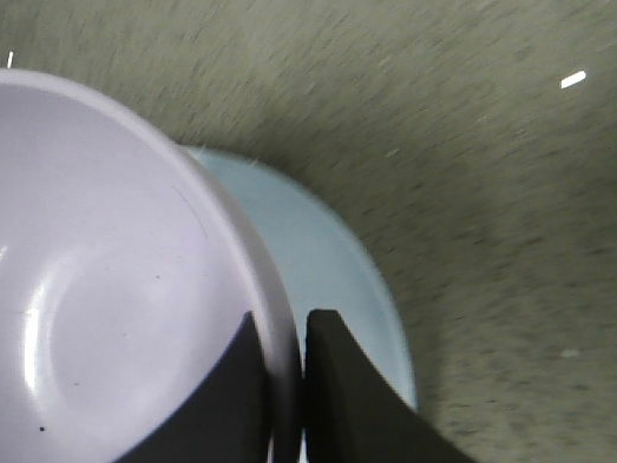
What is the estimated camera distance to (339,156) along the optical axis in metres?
0.275

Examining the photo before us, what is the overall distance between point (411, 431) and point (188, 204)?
0.253 ft

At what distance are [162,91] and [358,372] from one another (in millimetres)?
248

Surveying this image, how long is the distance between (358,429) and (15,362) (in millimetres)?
117

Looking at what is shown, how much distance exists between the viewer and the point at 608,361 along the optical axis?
230 millimetres

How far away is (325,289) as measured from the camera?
24.0cm

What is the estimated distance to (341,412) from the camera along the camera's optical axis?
0.081 metres

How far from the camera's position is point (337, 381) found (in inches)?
3.52

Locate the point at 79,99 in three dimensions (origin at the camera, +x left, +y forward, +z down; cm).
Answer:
(4.8, 12.1, -2.8)

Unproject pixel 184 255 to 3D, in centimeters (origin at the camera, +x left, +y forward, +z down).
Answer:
(3.0, 14.0, 0.6)

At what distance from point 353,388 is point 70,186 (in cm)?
9.1

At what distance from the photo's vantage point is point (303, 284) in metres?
0.246

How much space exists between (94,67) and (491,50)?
20.9 centimetres

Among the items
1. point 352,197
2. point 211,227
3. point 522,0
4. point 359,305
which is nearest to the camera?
point 211,227

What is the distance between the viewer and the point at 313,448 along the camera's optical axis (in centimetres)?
10.5

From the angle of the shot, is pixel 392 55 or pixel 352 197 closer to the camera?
pixel 352 197

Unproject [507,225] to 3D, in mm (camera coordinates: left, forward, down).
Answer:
(-85, 252, -3)

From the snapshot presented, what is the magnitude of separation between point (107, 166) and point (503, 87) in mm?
202

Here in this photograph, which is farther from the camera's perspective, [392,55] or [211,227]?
[392,55]

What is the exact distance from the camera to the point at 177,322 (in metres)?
0.144

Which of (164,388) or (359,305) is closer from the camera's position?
(164,388)

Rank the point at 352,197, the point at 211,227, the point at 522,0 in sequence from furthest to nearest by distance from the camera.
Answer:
the point at 522,0, the point at 352,197, the point at 211,227

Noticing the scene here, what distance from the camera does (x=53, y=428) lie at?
155 millimetres
